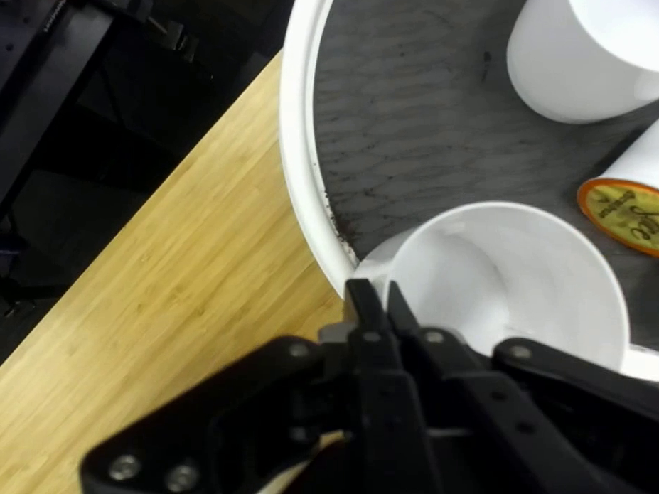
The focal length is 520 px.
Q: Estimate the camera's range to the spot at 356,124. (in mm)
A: 253 millimeters.
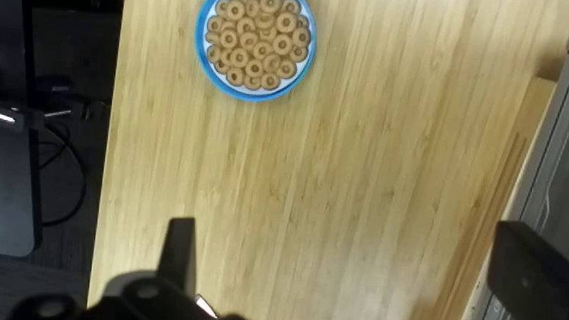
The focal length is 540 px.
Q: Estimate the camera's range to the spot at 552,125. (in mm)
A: 370 millimeters.
